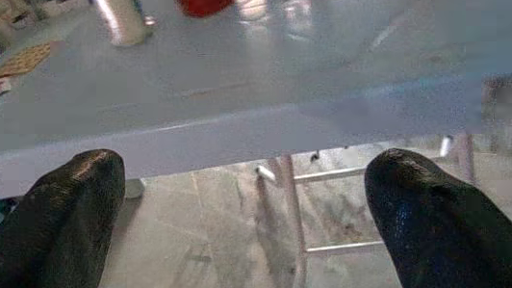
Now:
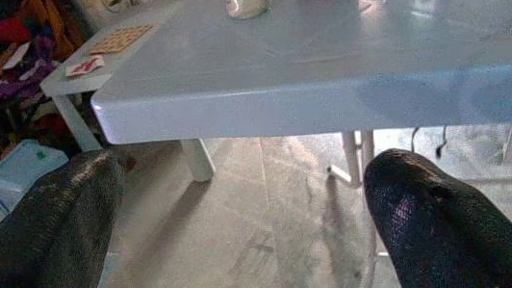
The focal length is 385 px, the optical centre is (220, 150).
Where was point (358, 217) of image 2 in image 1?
[286, 214]
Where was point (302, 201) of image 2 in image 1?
[234, 205]
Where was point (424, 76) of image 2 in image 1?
[292, 108]
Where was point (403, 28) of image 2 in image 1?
[277, 53]
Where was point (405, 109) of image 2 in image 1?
[281, 140]
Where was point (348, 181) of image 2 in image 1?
[274, 180]
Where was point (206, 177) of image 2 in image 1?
[137, 193]
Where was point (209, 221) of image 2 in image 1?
[144, 238]
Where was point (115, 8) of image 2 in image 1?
[20, 24]
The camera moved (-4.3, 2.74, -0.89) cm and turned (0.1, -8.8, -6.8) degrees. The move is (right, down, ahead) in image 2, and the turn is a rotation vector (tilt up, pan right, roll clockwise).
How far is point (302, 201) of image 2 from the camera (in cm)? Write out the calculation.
Same point in image 1: (234, 205)
Lens distortion: small
With the camera's turn undone = (234, 205) rotated by (-0.1, 8.8, 6.8) degrees = (287, 211)
Shift in x = 287 − 302 = -15 px
Pixels from centre = 287 − 220 = 67 px
Depth = (focal length × move right − pixels from centre × move ahead) / shift = (385 × (-4.3) − 67 × (-0.89)) / (-15) = (-1655.5 − (-59.63)) / (-15) = -1595.87 / (-15) = 106.4 cm
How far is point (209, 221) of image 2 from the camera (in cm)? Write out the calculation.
Same point in image 1: (144, 238)
Lens distortion: small
With the camera's turn undone = (144, 238) rotated by (-0.1, 8.8, 6.8) degrees = (194, 231)
Shift in x = 194 − 209 = -15 px
Pixels from centre = 194 − 220 = -26 px
Depth = (focal length × move right − pixels from centre × move ahead) / shift = (385 × (-4.3) − (-26) × (-0.89)) / (-15) = (-1655.5 − 23.14) / (-15) = -1678.64 / (-15) = 111.9 cm
